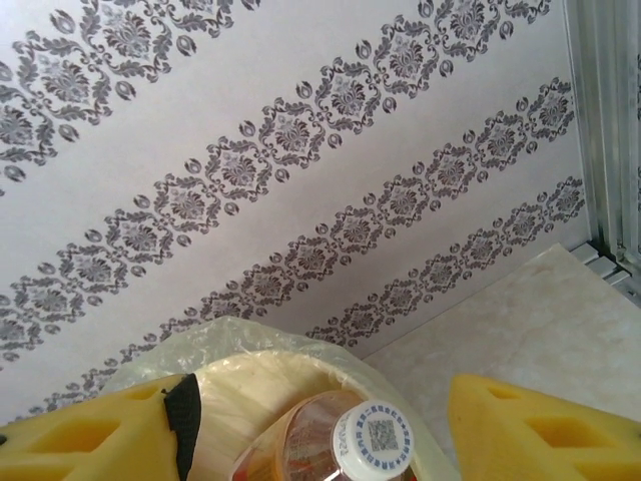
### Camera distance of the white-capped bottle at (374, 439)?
15.9 cm

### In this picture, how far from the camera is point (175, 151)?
34.6 cm

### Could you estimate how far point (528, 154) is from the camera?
43.3 cm

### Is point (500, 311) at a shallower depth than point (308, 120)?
nope

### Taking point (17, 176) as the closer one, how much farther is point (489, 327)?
18.0 cm

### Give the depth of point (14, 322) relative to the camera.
40.3 cm

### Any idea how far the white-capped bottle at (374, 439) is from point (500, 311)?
41.1 cm

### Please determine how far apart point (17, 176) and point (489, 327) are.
52.9 cm

